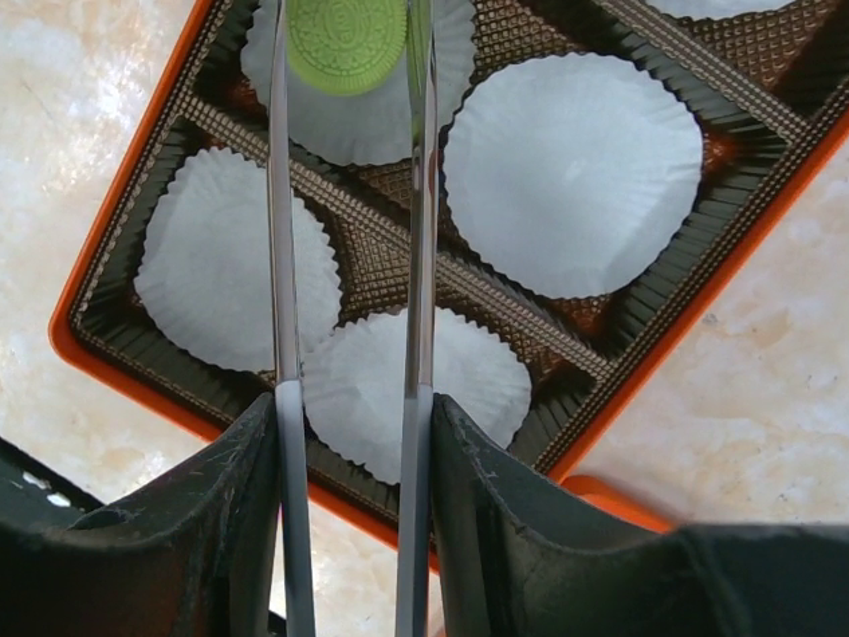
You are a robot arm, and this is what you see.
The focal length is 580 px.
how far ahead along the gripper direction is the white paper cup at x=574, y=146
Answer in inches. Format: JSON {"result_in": 5.0}
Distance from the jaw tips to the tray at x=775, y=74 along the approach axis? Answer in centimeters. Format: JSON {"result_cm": 13.6}
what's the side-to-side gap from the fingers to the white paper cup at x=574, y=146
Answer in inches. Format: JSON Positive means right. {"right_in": 3.3}
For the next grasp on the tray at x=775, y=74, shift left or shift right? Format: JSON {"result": "right"}
